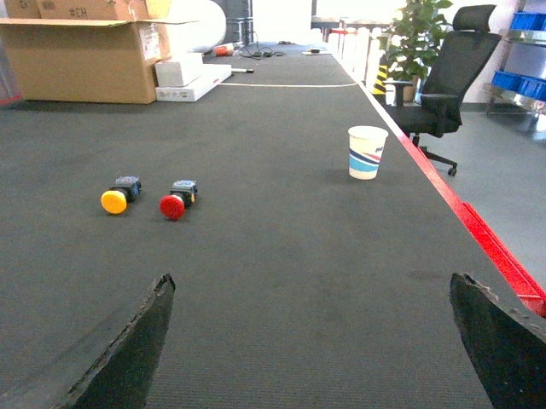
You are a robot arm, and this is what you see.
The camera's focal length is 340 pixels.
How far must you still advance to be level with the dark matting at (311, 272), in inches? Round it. 11 inches
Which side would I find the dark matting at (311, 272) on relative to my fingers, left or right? Right
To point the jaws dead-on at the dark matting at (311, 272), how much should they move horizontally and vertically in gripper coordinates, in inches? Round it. Right by 1 inch / down by 9 inches
